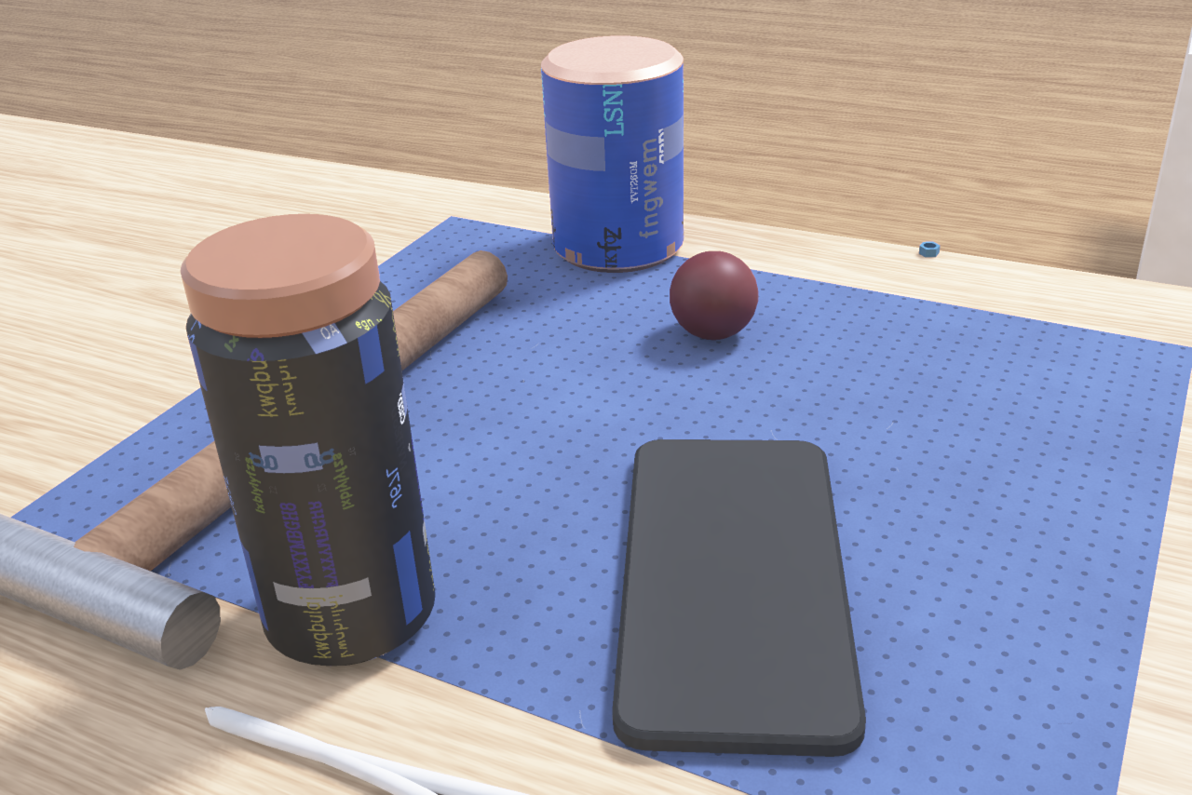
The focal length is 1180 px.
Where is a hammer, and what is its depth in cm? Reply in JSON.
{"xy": [180, 509], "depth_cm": 44.4}
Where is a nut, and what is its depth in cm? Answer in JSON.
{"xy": [929, 249], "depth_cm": 64.2}
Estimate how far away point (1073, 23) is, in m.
3.723
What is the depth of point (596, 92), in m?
0.588
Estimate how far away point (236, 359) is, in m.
0.330
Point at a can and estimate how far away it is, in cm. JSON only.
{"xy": [615, 152], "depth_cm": 60.3}
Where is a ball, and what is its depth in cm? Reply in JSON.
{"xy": [713, 295], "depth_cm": 54.9}
